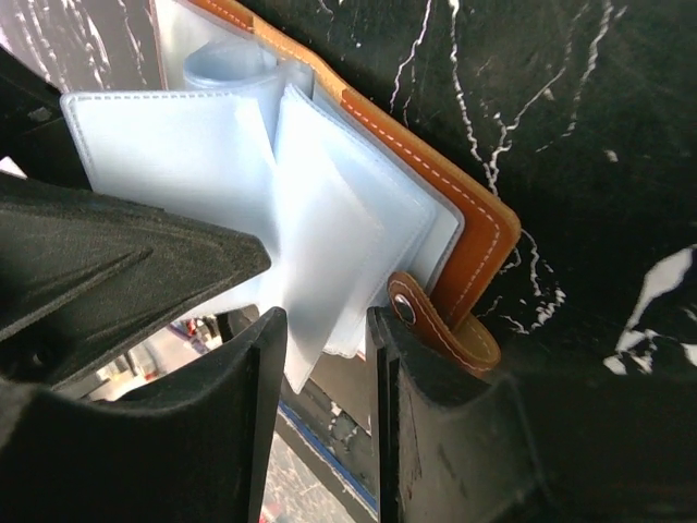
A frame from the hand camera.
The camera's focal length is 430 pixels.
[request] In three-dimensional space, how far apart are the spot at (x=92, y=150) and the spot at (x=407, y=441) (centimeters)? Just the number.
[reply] 11.1
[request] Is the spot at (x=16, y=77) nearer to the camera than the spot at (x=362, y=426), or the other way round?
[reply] spot at (x=16, y=77)
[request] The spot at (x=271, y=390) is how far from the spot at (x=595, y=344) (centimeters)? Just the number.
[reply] 8.6
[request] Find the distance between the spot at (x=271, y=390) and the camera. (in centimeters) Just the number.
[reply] 12.4
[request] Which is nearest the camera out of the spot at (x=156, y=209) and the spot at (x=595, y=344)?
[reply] spot at (x=595, y=344)
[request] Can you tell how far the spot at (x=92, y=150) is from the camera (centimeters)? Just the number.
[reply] 11.8
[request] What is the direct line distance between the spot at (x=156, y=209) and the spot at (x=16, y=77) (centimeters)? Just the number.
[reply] 7.6
